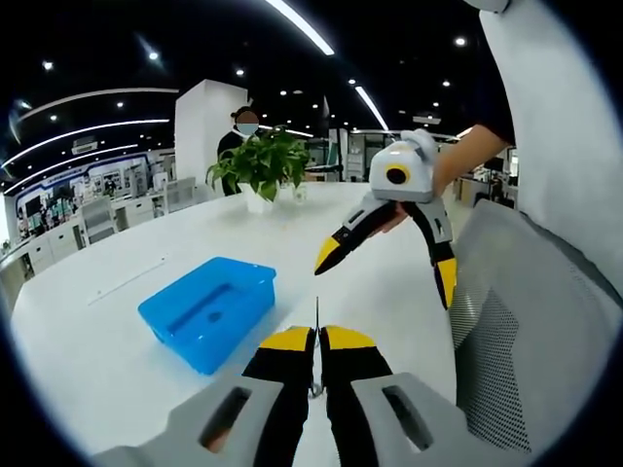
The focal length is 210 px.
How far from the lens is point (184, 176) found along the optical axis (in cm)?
299.0

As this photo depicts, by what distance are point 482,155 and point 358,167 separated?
223.37 inches

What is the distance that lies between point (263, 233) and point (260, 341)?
380 mm

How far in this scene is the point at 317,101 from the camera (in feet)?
13.821

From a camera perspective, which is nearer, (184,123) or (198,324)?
(198,324)

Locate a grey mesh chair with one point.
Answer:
(531, 320)

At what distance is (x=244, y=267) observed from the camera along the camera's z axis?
0.945ft

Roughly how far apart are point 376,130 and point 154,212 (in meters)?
5.546

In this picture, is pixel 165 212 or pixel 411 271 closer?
pixel 411 271

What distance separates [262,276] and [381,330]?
0.573 ft

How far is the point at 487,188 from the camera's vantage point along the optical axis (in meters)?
3.884

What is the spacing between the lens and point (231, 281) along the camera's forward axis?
0.308 metres

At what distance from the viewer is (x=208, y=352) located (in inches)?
6.06

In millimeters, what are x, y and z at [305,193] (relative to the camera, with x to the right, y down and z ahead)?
(-47, -181, 900)

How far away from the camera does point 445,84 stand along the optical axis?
2.701 meters

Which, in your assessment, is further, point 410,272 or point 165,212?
point 165,212

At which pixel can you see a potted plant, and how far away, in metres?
(262, 161), 0.627 metres

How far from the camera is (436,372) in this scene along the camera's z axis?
14.9 centimetres

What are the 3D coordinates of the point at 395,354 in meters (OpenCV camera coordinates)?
(0.087, 0.132, 0.184)
